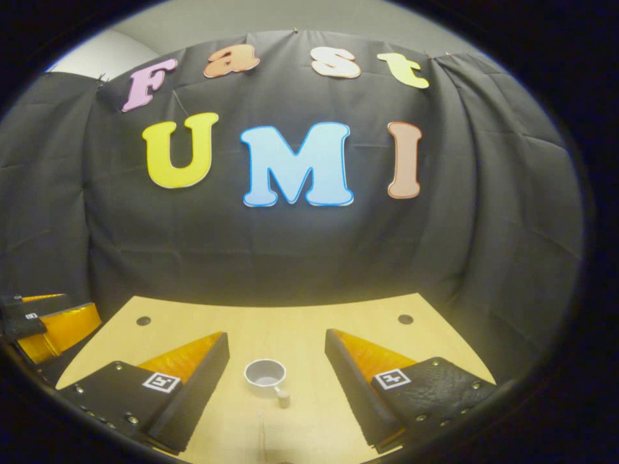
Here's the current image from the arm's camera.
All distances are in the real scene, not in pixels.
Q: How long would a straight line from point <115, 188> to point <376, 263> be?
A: ~107.7cm
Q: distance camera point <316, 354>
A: ~41.9cm
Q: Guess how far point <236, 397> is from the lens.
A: ~27.0cm
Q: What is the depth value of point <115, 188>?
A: ~57.7cm
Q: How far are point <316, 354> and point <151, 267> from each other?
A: ~72.0cm
